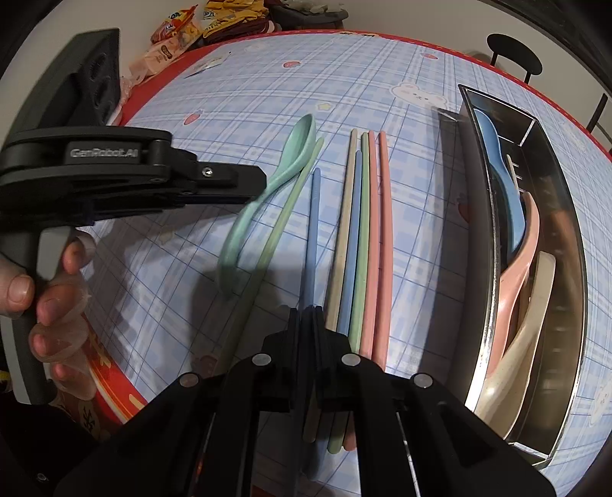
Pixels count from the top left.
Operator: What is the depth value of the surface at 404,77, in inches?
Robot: 8.3 inches, roughly.
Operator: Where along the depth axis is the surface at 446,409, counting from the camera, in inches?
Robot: Maybe 1.9 inches.
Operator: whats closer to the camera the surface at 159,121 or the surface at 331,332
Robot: The surface at 331,332, I think.
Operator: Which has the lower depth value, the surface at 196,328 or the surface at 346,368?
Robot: The surface at 346,368 sits closer.
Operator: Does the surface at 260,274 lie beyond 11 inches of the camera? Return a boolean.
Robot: false
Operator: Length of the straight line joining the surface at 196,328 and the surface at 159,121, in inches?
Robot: About 12.8 inches.
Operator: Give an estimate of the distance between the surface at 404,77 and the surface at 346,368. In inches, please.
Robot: Around 12.3 inches.
